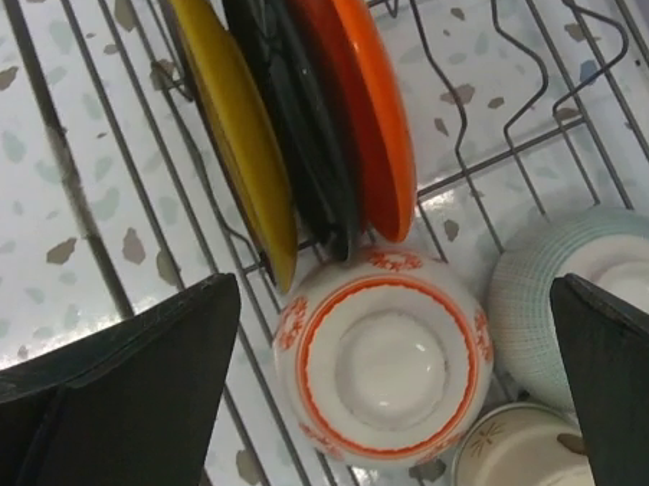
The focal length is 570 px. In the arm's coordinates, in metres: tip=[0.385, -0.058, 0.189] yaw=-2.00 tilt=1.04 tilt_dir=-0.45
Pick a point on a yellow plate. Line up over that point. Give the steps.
Yellow plate: pixel (233, 107)
Spot straight below the gripper: (387, 297)
Offset right in the picture ≈ -0.051 m
Offset up in the picture ≈ 0.059 m
Picture right, in the arm's axes = (cos(yaw), sin(yaw)) = (cos(-2.00), sin(-2.00)) = (-0.416, -0.909)
Picture up, in the arm's axes = (-sin(yaw), cos(yaw)) = (0.909, -0.416)
Move = offset right × picture right + offset up × picture up = -0.051 × (-0.416, -0.909) + 0.059 × (0.909, -0.416) = (0.075, 0.022) m
New position = tip + move = (0.385, -0.058) + (0.075, 0.022) = (0.460, -0.036) m
Distance to move = √(0.075² + 0.022²) = 0.078 m
Already lined up (within 0.02 m)? 0.078 ≥ 0.02, so no
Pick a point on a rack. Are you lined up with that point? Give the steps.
Rack: pixel (579, 125)
Spot straight below the gripper: (387, 297)
Offset right in the picture ≈ 0.114 m
Offset up in the picture ≈ 0.104 m
Picture right, in the arm's axes = (cos(yaw), sin(yaw)) = (cos(-2.00), sin(-2.00)) = (-0.416, -0.909)
Picture up, in the arm's axes = (-sin(yaw), cos(yaw)) = (0.909, -0.416)
Move = offset right × picture right + offset up × picture up = 0.114 × (-0.416, -0.909) + 0.104 × (0.909, -0.416) = (0.047, -0.147) m
New position = tip + move = (0.385, -0.058) + (0.047, -0.147) = (0.432, -0.205) m
Distance to move = √(0.047² + (-0.147)²) = 0.154 m
Lined up (within 0.02 m)? 0.154 ≥ 0.02, so no
